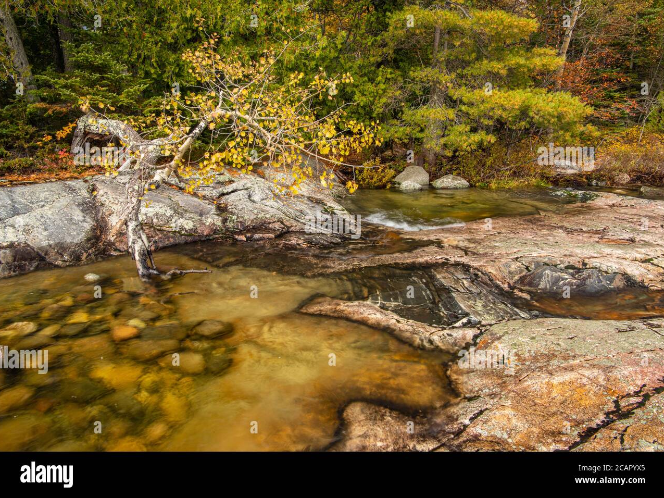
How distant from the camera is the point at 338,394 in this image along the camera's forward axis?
405 cm

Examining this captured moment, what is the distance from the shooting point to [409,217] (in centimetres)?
1133

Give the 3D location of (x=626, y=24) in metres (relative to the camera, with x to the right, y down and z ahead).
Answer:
(15.28, -11.65, 18.76)

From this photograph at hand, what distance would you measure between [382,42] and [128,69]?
31.7ft

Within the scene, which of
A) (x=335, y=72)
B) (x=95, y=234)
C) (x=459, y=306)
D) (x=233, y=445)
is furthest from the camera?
(x=335, y=72)

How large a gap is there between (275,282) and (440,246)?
3943mm

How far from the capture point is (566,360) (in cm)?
422

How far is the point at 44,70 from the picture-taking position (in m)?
13.6

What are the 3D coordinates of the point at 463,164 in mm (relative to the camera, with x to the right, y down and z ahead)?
(6041, -3893, 16674)

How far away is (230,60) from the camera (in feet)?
38.8

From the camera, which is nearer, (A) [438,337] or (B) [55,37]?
(A) [438,337]

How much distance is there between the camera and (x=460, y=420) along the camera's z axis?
12.0 feet

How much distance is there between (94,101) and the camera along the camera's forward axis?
956cm

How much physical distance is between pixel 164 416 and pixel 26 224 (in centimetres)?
647

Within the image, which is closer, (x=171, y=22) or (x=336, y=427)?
(x=336, y=427)

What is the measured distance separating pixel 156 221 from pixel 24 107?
605cm

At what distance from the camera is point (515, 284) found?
6.54m

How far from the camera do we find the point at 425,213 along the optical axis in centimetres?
1170

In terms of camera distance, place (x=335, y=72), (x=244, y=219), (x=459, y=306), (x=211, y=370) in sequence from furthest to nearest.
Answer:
(x=335, y=72)
(x=244, y=219)
(x=459, y=306)
(x=211, y=370)

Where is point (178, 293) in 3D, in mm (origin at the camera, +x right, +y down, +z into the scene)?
(-2694, 775, 6389)

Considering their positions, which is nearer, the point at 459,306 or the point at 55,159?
the point at 459,306

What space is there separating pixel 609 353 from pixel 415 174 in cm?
1250

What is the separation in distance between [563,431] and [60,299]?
24.0 ft
